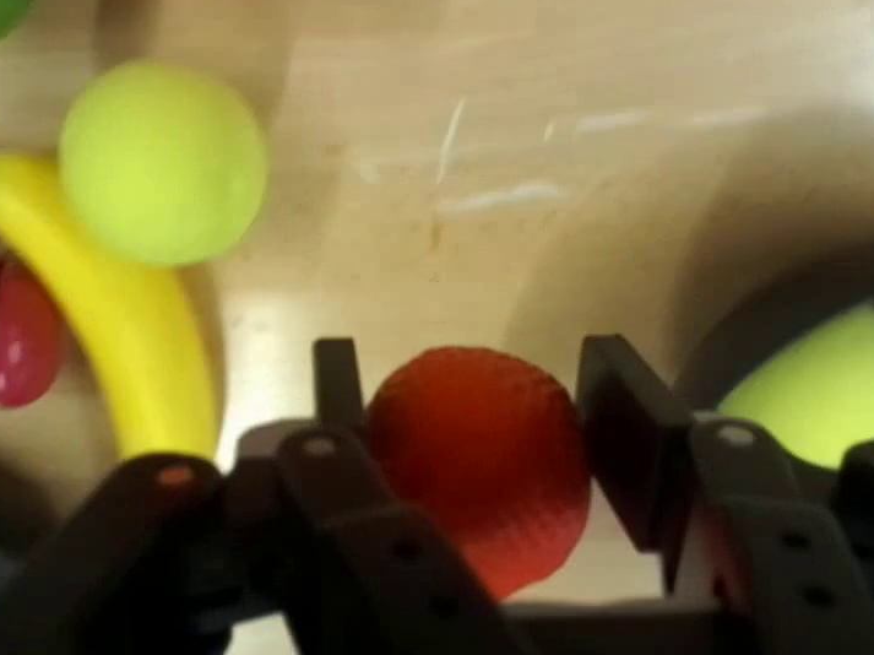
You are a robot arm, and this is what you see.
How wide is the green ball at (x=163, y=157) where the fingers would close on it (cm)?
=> Roughly 5.9 cm.
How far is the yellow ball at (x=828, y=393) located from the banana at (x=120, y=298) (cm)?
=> My estimate is 21.7 cm.
